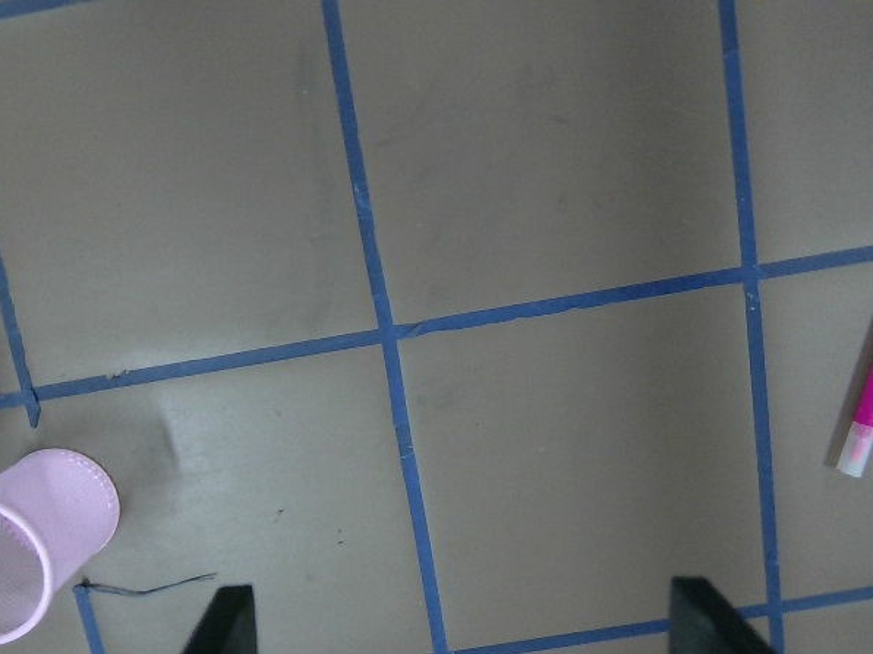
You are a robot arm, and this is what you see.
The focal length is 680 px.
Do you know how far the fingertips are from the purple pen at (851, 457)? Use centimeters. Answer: 41.5cm.
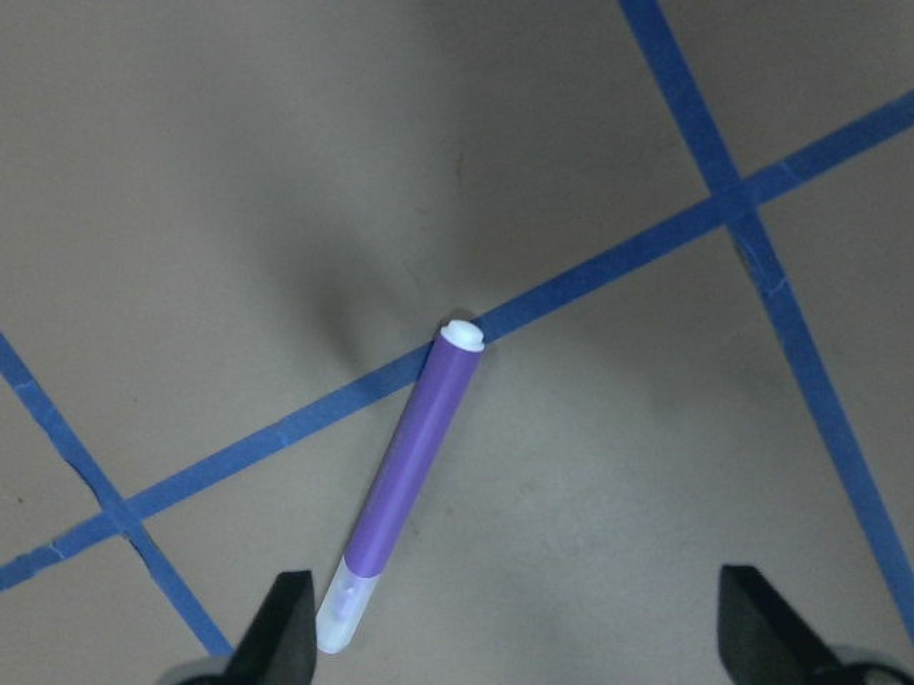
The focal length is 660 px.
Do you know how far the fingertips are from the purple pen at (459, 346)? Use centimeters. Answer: 7.7cm.
